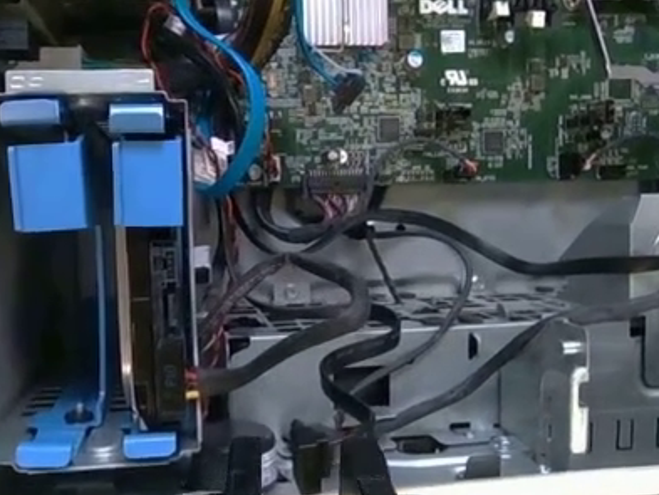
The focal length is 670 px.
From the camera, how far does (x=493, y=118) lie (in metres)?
0.37

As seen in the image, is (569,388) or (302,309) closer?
(569,388)

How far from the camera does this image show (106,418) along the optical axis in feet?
0.75

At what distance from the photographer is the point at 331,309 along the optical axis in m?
0.34

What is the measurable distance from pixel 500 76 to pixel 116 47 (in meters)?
0.20

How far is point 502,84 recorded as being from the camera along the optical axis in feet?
1.20

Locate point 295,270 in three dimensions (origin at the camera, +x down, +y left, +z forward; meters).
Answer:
(0.013, 0.019, 0.356)

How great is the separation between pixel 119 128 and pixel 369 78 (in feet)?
0.61

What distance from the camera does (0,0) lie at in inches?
8.20

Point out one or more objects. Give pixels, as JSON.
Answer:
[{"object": "blue cable", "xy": [255, 101]}]

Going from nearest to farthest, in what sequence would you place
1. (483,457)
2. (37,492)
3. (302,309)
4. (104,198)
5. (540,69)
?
(37,492) < (104,198) < (483,457) < (302,309) < (540,69)

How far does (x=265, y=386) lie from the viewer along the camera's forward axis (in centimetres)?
26.7

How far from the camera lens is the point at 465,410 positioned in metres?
0.28

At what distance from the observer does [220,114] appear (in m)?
0.29

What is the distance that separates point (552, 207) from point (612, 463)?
14.7 centimetres

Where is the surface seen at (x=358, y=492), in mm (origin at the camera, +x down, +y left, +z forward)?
(48, -5, 130)

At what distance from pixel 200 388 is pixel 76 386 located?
8.6cm

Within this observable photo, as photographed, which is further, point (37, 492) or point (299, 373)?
point (299, 373)
